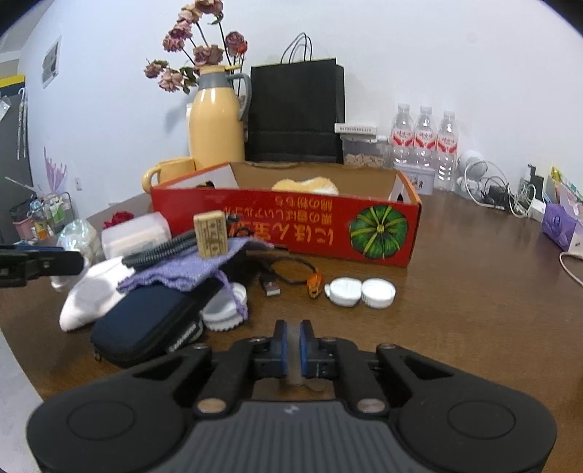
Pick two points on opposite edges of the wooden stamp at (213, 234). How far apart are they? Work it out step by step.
Real size ≈ 2.3 cm
Edges: (196, 237), (227, 232)
Size in pixels = sqrt((227 - 196)^2 + (237 - 232)^2) = 31 px
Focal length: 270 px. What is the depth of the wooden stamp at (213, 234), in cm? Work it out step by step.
Depth = focal length * real size / size in pixels = 270 * 2.3 / 31 = 20.0 cm
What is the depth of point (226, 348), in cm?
17.5
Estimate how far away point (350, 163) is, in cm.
61.9
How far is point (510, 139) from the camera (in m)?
0.52
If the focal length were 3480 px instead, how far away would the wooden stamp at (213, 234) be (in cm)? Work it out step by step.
Depth = focal length * real size / size in pixels = 3480 * 2.3 / 31 = 258.2 cm
